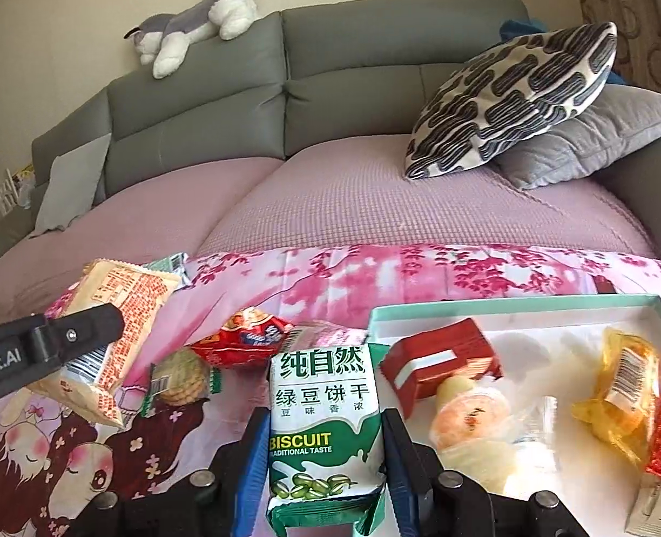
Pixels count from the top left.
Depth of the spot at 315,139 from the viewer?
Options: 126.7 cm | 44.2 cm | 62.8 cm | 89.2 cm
89.2 cm
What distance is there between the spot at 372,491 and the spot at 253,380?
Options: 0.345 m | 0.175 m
0.175 m
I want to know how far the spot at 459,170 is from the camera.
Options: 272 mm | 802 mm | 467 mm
467 mm
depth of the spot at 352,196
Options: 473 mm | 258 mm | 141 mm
473 mm
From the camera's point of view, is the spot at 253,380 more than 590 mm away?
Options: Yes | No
No
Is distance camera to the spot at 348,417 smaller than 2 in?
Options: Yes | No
No
